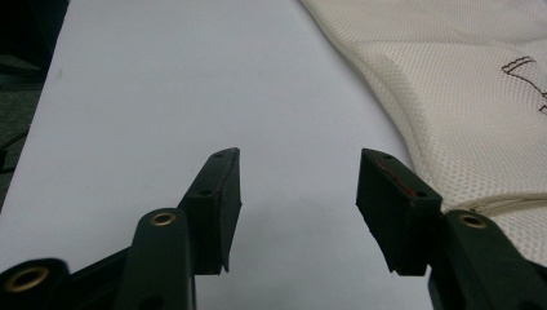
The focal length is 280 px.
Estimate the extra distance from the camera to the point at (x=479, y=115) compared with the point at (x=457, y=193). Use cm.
5.9
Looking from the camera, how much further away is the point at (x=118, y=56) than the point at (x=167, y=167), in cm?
6.7
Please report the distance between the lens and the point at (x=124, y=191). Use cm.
16.5
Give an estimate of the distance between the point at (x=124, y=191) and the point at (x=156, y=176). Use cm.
2.0
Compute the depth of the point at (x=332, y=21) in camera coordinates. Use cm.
32.6
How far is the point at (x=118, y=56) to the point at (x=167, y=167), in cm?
13.6
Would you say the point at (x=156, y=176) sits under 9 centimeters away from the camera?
No
